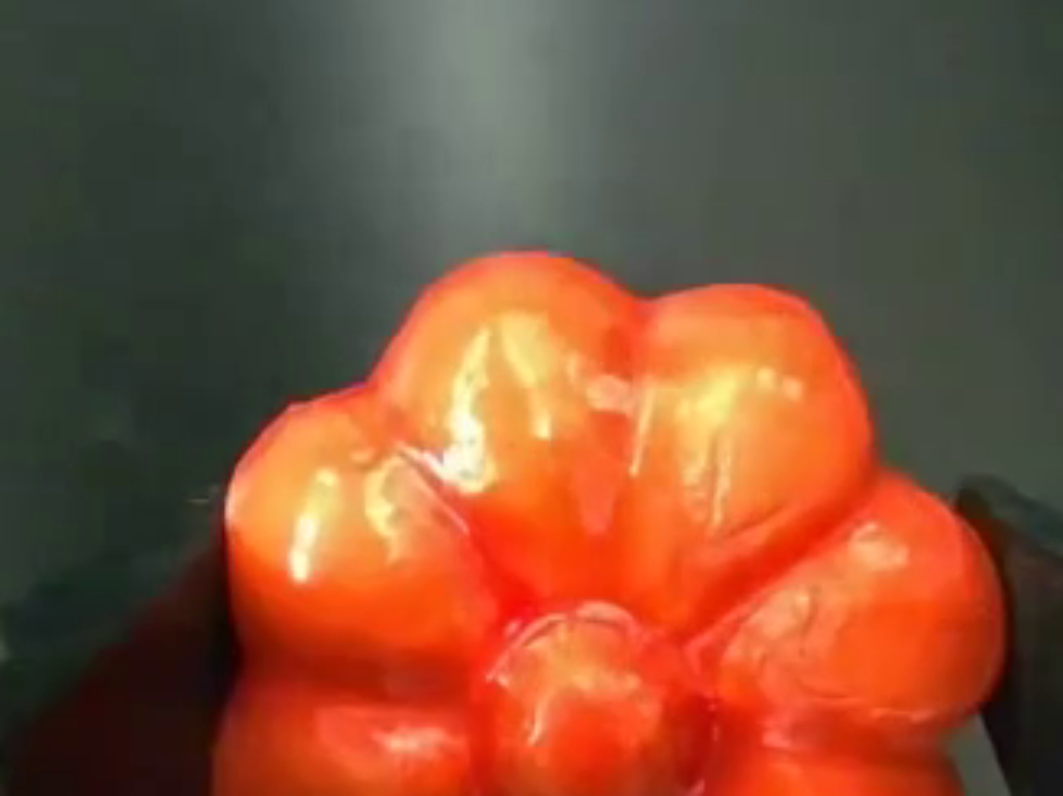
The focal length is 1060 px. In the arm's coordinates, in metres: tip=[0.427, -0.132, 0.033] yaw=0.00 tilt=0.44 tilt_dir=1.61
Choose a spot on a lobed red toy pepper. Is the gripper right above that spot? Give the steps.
Lobed red toy pepper: pixel (591, 614)
Spot straight below the gripper: (600, 542)
Offset right in the picture: about -0.003 m
Offset up in the picture: about -0.003 m
Picture right, in the arm's axes = (cos(yaw), sin(yaw)) = (cos(0.00), sin(0.00)) = (1.000, 0.000)
Picture up, in the arm's axes = (-sin(yaw), cos(yaw)) = (0.000, 1.000)
Move = offset right * picture right + offset up * picture up = -0.003 * (1.000, 0.000) + (-0.003) * (0.000, 1.000) = (-0.003, -0.003) m
Goal = tip + move = (0.427, -0.132) + (-0.003, -0.003) = (0.424, -0.135) m
Length of the move = sqrt((-0.003)^2 + (-0.003)^2) = 0.004 m
Lined up (within 0.02 m)? 0.004 < 0.02, so yes
